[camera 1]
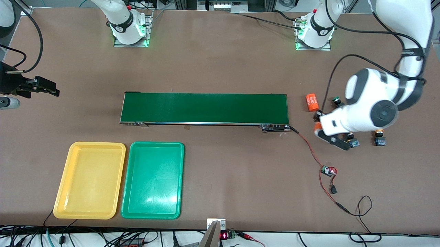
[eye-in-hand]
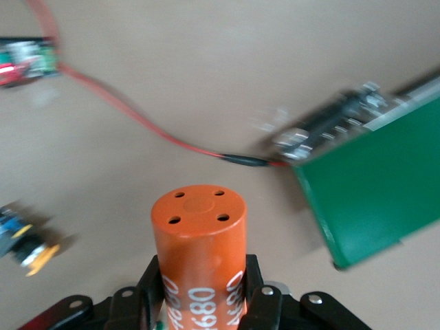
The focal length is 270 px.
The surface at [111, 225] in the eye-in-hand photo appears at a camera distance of 32.8cm.
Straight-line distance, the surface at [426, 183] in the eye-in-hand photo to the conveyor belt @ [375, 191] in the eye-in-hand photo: 5.7cm.
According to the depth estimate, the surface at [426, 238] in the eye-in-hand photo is 40.3cm from the camera.
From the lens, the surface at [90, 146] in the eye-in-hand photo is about 29.3cm away.
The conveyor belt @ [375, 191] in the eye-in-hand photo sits 28.1cm from the camera.
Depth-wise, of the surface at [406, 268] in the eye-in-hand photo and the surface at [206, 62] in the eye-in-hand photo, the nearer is the surface at [206, 62] in the eye-in-hand photo.
